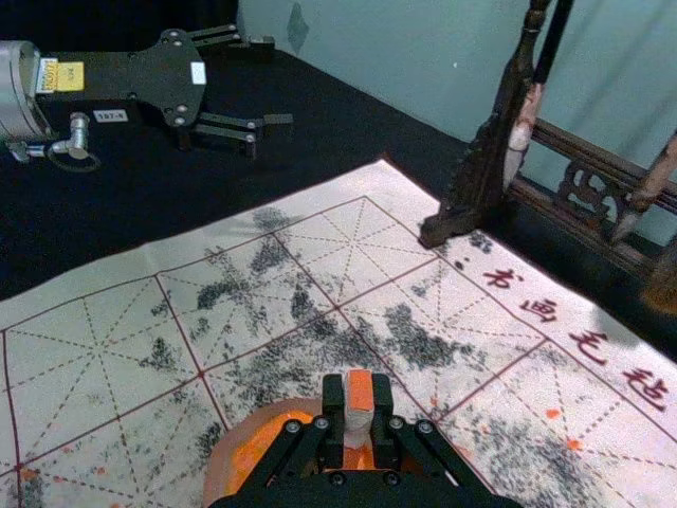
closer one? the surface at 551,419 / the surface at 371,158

the surface at 551,419

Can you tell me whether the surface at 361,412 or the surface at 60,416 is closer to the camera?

the surface at 361,412

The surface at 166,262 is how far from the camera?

12.7 inches

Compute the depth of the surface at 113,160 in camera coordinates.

17.1 inches

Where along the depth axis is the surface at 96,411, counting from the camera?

9.2 inches

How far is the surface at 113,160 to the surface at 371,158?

10.7 inches

